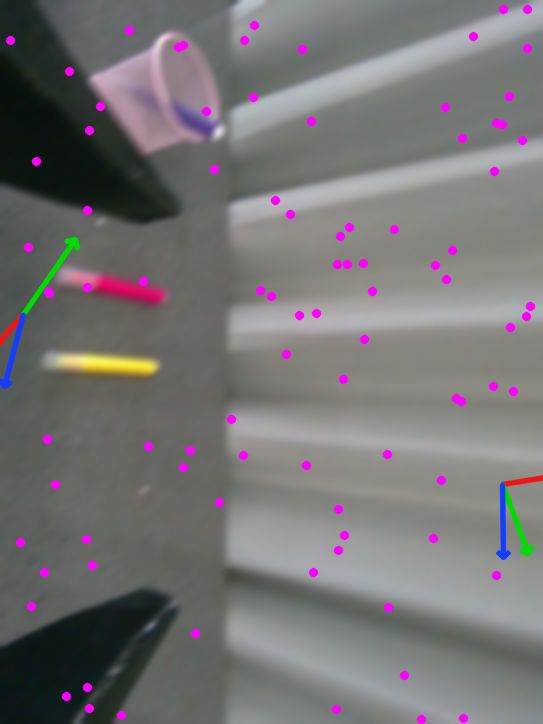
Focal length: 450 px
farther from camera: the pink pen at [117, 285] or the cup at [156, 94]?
pink pen
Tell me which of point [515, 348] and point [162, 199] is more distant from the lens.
point [515, 348]
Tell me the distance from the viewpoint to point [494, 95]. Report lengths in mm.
510
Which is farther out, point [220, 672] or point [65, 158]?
point [220, 672]
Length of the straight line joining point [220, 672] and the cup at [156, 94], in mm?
721
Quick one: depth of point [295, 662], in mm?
579
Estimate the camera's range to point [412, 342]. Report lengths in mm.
543
